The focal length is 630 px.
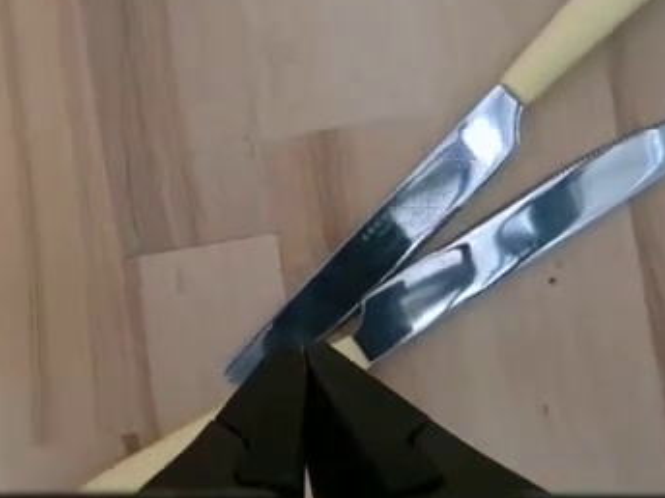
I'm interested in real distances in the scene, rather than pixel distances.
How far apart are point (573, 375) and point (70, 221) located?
0.481ft

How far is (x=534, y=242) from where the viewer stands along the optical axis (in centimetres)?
17.4

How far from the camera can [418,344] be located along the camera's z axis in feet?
0.573

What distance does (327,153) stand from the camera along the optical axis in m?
0.176

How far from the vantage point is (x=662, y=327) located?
0.570 feet

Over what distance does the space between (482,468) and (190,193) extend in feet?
0.428

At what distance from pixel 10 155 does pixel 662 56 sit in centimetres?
18.2

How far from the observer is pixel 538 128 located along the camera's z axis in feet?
0.574

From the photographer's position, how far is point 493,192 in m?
0.175

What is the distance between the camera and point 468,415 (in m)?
0.174

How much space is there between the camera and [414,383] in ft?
0.573

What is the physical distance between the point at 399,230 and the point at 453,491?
11.7 centimetres

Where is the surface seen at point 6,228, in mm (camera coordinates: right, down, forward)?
(-98, -6, 177)

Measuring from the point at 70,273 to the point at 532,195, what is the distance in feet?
0.430

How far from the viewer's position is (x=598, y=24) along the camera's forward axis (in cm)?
17.1

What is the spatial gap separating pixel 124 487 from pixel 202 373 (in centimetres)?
3.8

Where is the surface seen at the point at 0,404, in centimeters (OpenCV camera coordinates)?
(-10.0, 4.7, 17.6)

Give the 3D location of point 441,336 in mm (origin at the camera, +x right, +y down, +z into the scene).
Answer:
(29, 24, 175)
